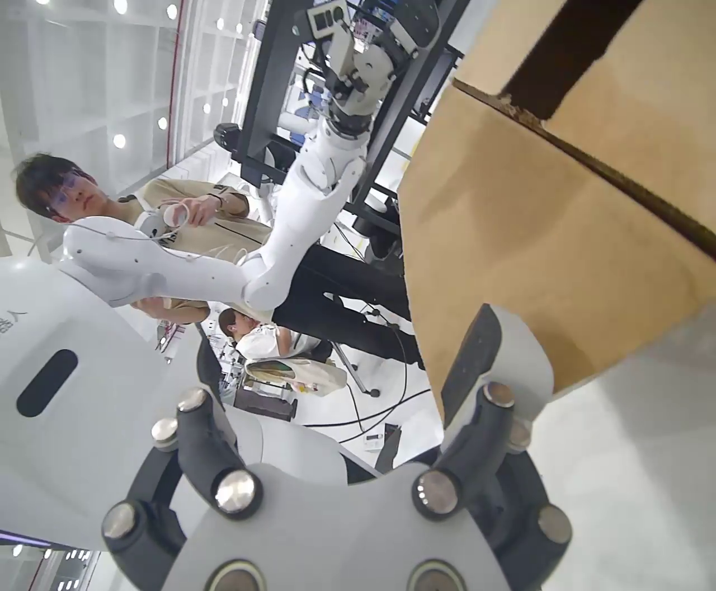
Q: Which lies at a shorter distance from the camera: point (271, 106) or point (595, 568)?
A: Of point (271, 106) and point (595, 568), the one in front from the camera's view is point (595, 568).
Q: Identify the one closer to the camera: point (186, 97) or point (150, 199).
A: Weighing point (186, 97) against point (150, 199) for camera distance, the nearer is point (150, 199).
Q: Less than 100 centimeters from the camera: is that where point (267, 68) is? Answer yes or no.
A: Yes.
Q: Depth to point (152, 114), please. Measure in cm. A rough figure will do.
A: The estimated depth of point (152, 114) from the camera is 424 centimeters.
Q: Determine the distance from point (595, 568) to point (267, 68). Measure in cm. A rough figure will do.
A: The segment joining point (595, 568) and point (267, 68) has a length of 88 centimeters.
